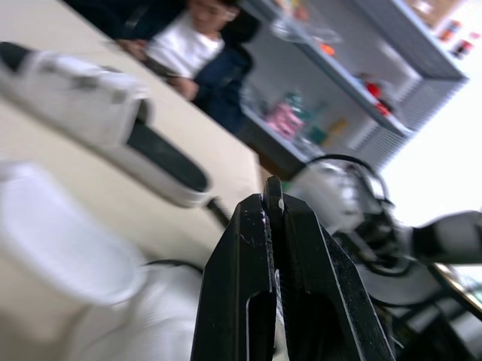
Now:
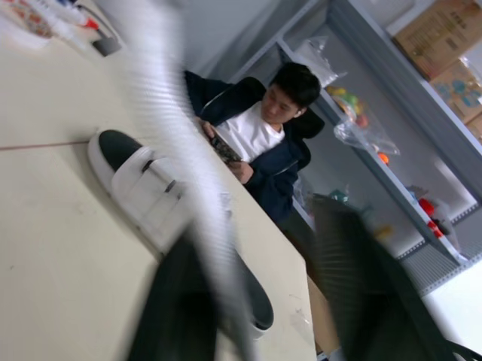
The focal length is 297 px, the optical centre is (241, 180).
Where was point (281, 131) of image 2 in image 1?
[218, 40]
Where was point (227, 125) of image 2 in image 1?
[158, 44]
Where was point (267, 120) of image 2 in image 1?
[200, 30]
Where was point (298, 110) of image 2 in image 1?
[226, 11]
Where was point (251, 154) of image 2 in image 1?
[191, 69]
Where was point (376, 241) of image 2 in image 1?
on the gripper
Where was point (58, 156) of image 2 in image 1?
out of view
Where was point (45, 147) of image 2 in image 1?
out of view
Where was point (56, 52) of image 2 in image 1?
out of view
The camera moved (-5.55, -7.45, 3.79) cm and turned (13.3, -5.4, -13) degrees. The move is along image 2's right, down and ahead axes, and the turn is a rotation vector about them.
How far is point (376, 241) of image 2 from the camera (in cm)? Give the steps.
Same point in image 1: it moves with the camera, so can't triangulate
Depth by eye ~ 7.2 cm
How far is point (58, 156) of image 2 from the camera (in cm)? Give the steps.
Same point in image 1: out of view, so can't triangulate
Depth by eye ~ 27.1 cm
